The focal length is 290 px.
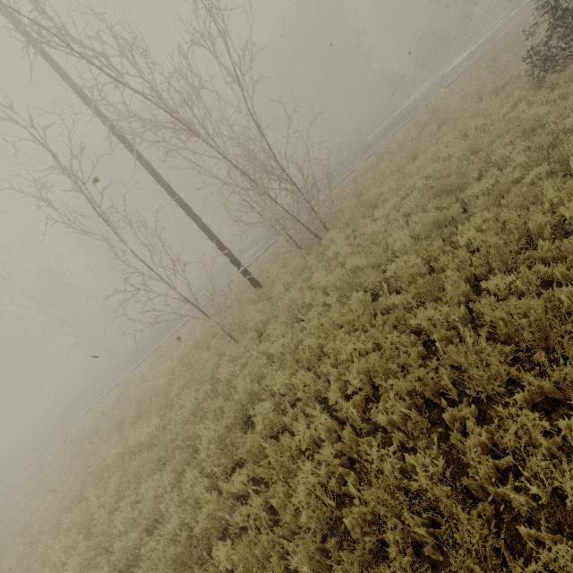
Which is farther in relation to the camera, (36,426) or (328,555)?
(36,426)

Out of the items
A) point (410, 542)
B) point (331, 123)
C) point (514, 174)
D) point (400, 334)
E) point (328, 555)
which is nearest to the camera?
point (410, 542)

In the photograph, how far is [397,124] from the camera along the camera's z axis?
18812mm

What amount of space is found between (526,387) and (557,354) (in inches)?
29.4

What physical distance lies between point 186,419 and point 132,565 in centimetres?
287

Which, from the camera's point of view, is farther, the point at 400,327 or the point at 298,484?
the point at 400,327

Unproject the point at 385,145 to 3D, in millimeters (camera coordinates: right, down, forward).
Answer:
(5358, -7637, 15516)

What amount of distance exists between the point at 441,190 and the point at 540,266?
475 cm

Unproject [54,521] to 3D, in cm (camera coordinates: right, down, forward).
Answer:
(-641, 649, 791)

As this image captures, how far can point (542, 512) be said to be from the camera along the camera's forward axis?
97.9 inches

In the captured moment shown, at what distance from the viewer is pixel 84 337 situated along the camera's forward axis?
24188mm

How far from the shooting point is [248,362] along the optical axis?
7.49 metres

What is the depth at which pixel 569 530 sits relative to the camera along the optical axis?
2.47 metres

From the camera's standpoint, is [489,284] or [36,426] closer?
[489,284]

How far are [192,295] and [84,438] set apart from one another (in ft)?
28.0

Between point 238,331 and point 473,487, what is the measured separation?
7.85 m

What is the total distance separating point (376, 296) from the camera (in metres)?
6.83

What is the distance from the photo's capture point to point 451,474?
3.30 metres

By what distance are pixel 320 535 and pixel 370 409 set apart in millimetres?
1833

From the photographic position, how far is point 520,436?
10.3 ft

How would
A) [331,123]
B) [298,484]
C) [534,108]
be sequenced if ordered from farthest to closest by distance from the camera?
[331,123]
[534,108]
[298,484]

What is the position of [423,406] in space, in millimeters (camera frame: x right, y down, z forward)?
(1895, 1659, 3977)
